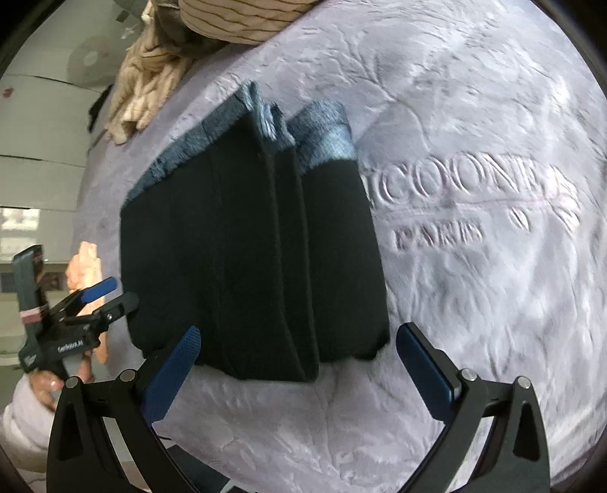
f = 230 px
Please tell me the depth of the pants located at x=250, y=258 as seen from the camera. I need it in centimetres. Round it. 12 centimetres
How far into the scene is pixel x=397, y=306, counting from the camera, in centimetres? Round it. 13 centimetres
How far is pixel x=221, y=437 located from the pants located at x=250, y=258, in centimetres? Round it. 23 centimetres
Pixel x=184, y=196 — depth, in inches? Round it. 6 inches
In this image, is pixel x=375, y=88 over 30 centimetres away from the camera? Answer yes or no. No
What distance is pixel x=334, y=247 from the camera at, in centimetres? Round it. 11 centimetres
